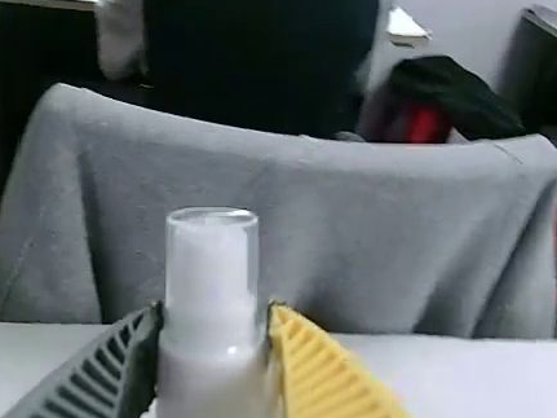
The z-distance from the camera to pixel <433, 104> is 64.9 in.
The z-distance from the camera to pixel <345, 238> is 20.7 in.
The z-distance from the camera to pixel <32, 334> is 19.6 in.
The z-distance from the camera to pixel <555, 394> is 20.9 in.
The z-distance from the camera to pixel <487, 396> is 20.5 in.
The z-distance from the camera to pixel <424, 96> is 65.9 in.
